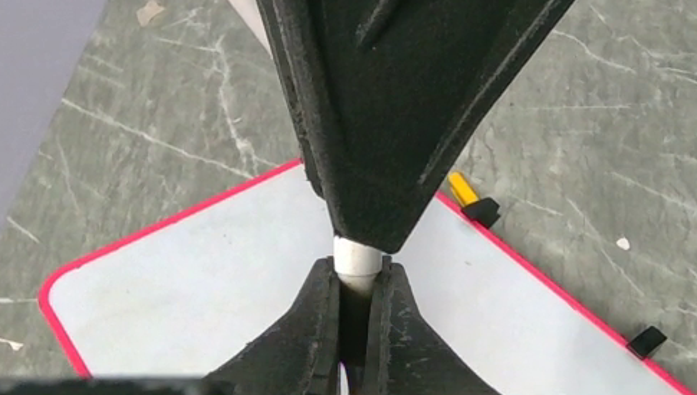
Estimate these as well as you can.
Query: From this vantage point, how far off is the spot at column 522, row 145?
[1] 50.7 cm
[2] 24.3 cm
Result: 1
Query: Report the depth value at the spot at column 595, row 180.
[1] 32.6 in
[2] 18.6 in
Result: 2
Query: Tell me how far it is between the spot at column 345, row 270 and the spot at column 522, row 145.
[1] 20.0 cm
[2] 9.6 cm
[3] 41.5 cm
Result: 3
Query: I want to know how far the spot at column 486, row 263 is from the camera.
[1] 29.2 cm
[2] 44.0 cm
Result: 2
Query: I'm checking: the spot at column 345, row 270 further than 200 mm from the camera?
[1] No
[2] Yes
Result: 1
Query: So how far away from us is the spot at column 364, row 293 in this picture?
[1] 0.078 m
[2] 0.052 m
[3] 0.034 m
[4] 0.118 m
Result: 4
